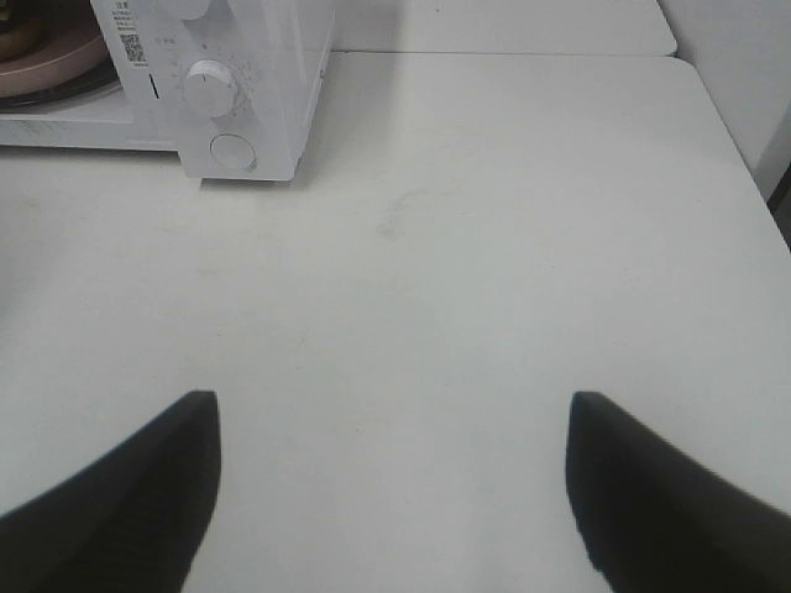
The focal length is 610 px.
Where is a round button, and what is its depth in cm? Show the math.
Pixel: (231, 151)
Endpoints: (211, 151), (253, 151)
Size in pixels = 253 - 211 = 42 px
True size ≈ 3.5 cm
Distance from the camera = focal length · true size / size in pixels = 610 · 3.5 / 42 = 50.8 cm
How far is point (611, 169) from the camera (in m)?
0.562
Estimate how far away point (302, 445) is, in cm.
38.4
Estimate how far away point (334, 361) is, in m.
0.424
